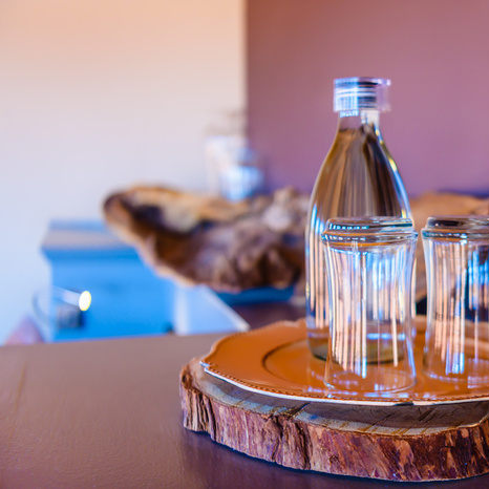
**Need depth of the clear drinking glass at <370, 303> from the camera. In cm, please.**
81.5 centimetres

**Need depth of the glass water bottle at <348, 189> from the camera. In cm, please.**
95.2 centimetres

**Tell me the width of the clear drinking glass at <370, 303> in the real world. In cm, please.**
6.5 centimetres

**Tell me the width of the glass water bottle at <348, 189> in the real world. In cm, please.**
8.5 centimetres

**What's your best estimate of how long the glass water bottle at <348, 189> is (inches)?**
10.2 inches

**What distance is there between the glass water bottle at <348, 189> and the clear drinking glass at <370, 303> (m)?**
0.169 metres

